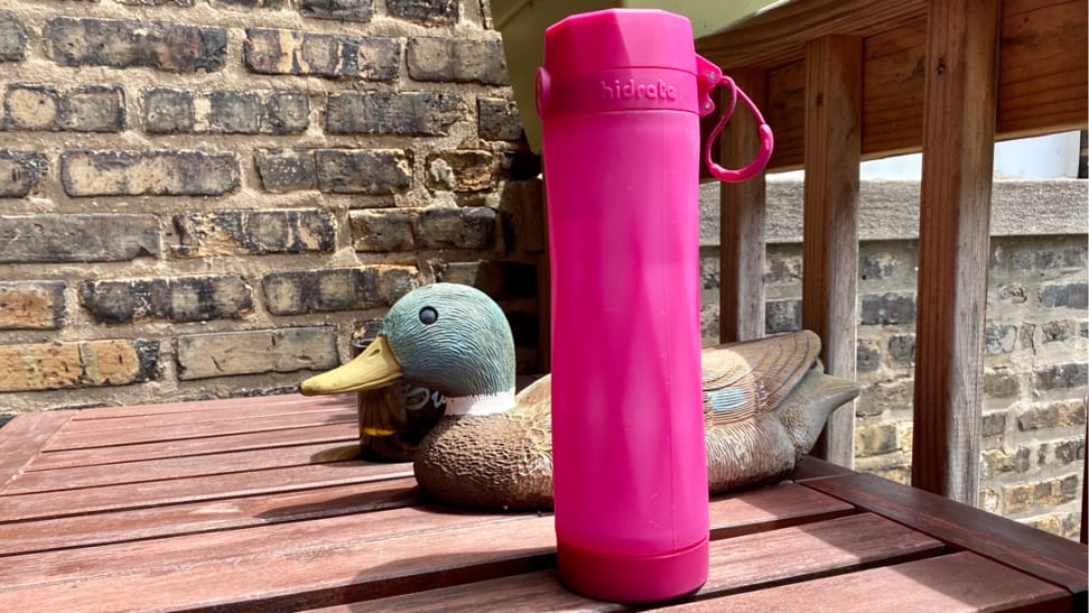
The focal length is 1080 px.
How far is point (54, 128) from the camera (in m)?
1.057
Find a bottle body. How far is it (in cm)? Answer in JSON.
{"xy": [629, 344], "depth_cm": 52.2}
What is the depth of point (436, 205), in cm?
119.2
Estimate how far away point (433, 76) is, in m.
1.178
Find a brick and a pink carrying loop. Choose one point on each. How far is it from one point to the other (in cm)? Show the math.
Brick: at (135, 44), depth ≈ 107.7 cm
Pink carrying loop: at (718, 129), depth ≈ 52.7 cm
Offset across the image ≈ 52.3 cm
Depth offset = 107.7 - 52.7 = 55.0 cm
Straight-line distance = sqrt(offset across the image^2 + depth offset^2) = sqrt(52.3^2 + 55.0^2) = 75.9 cm
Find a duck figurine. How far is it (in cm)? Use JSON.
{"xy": [515, 427], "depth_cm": 64.6}
